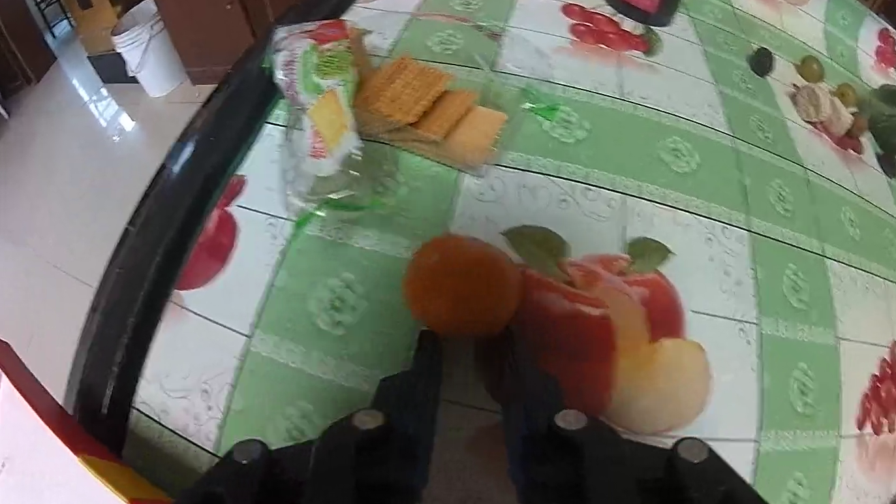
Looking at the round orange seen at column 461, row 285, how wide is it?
3.5 centimeters
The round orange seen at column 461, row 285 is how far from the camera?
11.5 centimeters
